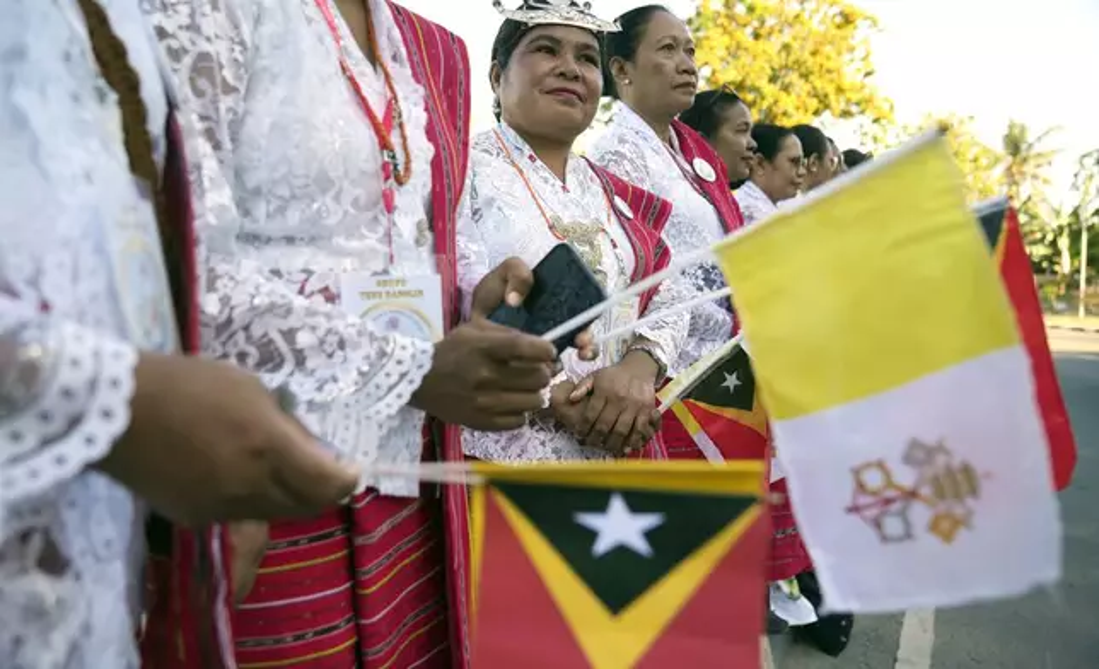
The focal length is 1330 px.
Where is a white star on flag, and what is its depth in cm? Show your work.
Position in the image: (620, 528)
Endpoints: (577, 523), (662, 523)
Span in pixels = 662 - 577 = 85 px
Real span: about 5.3 cm
Distance from the camera = focal length * real span / span in pixels = 1330 * 5.3 / 85 = 82.9 cm
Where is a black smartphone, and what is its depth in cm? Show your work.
Position in the image: (555, 297)
Endpoints: (516, 328), (586, 267)
Span in pixels = sqrt((586 - 516)^2 + (328 - 267)^2) = 93 px
Real span: about 7.6 cm
Distance from the camera = focal length * real span / span in pixels = 1330 * 7.6 / 93 = 108.7 cm
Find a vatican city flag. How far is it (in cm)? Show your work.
Position in the image: (898, 389)
Endpoints: (843, 178), (956, 601)
Span in pixels = sqrt((956 - 843)^2 + (601 - 178)^2) = 438 px
Real span: about 28.8 cm
Distance from the camera = focal length * real span / span in pixels = 1330 * 28.8 / 438 = 87.5 cm
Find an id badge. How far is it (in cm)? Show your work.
Position in the image: (396, 302)
Endpoints: (340, 289), (441, 314)
Span in pixels = sqrt((441 - 340)^2 + (314 - 289)^2) = 104 px
Real span: about 8.4 cm
Distance from the camera = focal length * real span / span in pixels = 1330 * 8.4 / 104 = 107.4 cm
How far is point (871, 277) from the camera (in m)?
0.883
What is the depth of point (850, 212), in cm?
89.2
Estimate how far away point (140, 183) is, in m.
0.853
